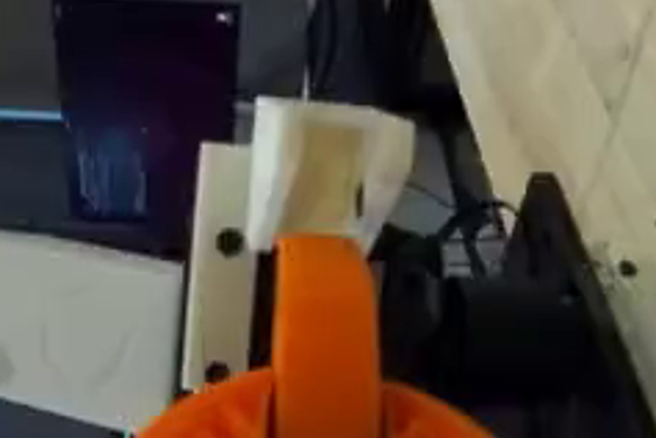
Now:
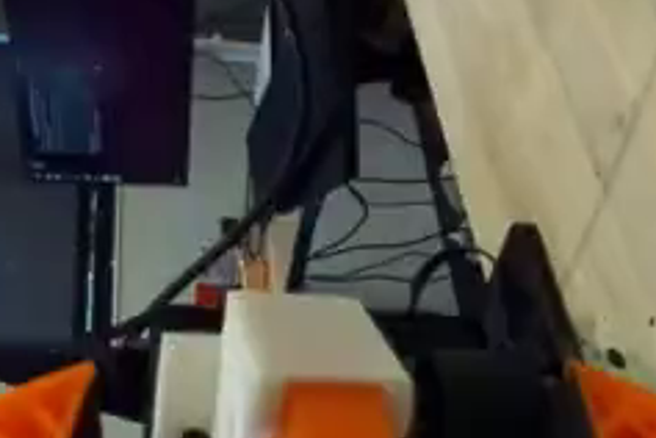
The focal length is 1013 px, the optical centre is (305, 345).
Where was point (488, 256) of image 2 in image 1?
[509, 208]
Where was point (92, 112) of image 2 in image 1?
[138, 173]
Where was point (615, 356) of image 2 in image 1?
[626, 266]
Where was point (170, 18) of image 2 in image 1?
[213, 81]
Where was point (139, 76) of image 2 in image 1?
[184, 138]
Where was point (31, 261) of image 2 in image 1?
hidden
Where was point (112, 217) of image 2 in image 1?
hidden
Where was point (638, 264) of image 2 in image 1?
[645, 176]
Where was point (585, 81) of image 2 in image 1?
[595, 29]
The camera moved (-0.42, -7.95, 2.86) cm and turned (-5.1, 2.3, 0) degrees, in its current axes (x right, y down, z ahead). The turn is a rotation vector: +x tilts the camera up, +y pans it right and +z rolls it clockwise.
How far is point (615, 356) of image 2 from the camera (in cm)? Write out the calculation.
Match in image 1: (626, 266)
Lens distortion: small
Corrected for the turn = (626, 266) rotated by (5.1, -2.3, 0) degrees = (585, 176)
Shift in y = 176 - 356 = -180 px
Pixels from centre = 176 - 345 = -169 px
Depth = (focal length * move down - pixels from centre * move ahead) / shift = (1013 * (-7.95) - (-169) * 2.86) / (-180) = (-8053.35 - (-483.34)) / (-180) = -7570.01 / (-180) = 42.1 cm
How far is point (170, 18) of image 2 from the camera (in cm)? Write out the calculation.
Match in image 1: (213, 81)
Lens distortion: small
Corrected for the turn = (213, 81) rotated by (5.1, -2.3, 0) degrees = (169, -19)
Shift in y = -19 - 18 = -37 px
Pixels from centre = -19 - 345 = -364 px
Depth = (focal length * move down - pixels from centre * move ahead) / shift = (1013 * (-7.95) - (-364) * 2.86) / (-37) = (-8053.35 - (-1041.04)) / (-37) = -7012.31 / (-37) = 189.5 cm
